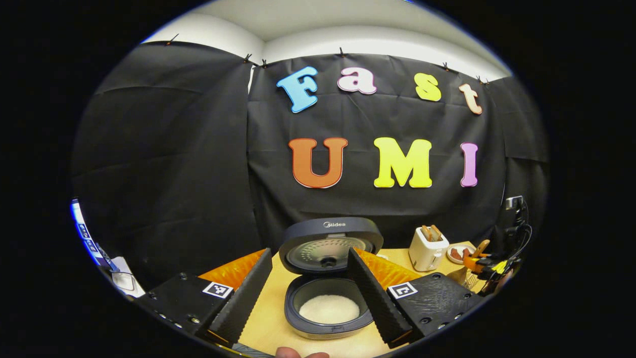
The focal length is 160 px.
Operator: Checking: how far is point x=214, y=251 from my camera right now?
A. 638 millimeters B. 1059 millimeters
Robot: A
Operator: How big is the depth gap between point x=252, y=88 and point x=314, y=228?
A. 566 millimeters B. 1076 millimeters
Robot: A
Operator: Check whether the distance from the camera to point x=410, y=148 exceeds 1700 millimeters.
A. Yes B. No
Robot: B
Operator: Depth of point x=252, y=68 from the viewer?
A. 800 millimeters B. 3314 millimeters C. 393 millimeters D. 1629 millimeters
Robot: A
